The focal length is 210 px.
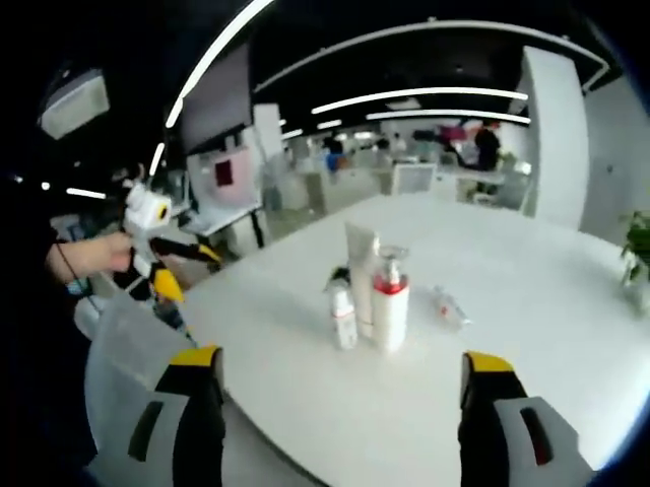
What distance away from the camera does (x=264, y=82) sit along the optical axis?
2.88 metres

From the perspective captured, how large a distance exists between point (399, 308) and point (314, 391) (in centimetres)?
16.6

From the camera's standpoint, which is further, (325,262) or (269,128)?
(269,128)

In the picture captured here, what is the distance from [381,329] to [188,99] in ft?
4.08

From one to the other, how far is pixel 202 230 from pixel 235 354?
1.613ft

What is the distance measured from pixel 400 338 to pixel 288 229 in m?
2.89

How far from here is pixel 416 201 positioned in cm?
106.8

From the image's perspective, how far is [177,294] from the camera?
213mm

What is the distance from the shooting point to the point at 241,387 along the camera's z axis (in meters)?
0.26

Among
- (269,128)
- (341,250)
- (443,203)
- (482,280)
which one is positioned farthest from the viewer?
(269,128)

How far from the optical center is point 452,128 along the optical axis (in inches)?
145.68

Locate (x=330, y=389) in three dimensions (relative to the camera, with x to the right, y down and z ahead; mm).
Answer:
(-10, 189, 260)

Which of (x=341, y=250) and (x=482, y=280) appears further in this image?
(x=341, y=250)

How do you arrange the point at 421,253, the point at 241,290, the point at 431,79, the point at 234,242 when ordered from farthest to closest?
1. the point at 431,79
2. the point at 234,242
3. the point at 421,253
4. the point at 241,290

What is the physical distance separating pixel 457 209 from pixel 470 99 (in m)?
4.70

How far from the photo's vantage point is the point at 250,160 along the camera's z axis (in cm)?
71.5

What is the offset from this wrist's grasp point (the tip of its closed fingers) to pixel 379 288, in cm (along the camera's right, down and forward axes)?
(4.0, -1.3, 13.5)

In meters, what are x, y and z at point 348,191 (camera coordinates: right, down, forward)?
(0.152, -0.869, 2.885)

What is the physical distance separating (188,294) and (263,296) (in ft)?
0.88

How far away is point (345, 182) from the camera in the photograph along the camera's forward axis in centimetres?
284.5

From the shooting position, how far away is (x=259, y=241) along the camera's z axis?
3.303 ft

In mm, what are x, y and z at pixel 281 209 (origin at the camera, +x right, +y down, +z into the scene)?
(-1104, -885, 4100)

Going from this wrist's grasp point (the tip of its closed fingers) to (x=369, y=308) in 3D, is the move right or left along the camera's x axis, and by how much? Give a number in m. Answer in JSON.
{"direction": "right", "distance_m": 0.035}

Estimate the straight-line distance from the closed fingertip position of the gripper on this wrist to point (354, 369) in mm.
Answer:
196

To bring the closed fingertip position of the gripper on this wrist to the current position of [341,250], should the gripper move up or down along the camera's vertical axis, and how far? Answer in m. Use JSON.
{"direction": "up", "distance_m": 0.068}

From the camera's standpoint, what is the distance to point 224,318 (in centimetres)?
41.8

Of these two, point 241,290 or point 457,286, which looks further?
point 241,290
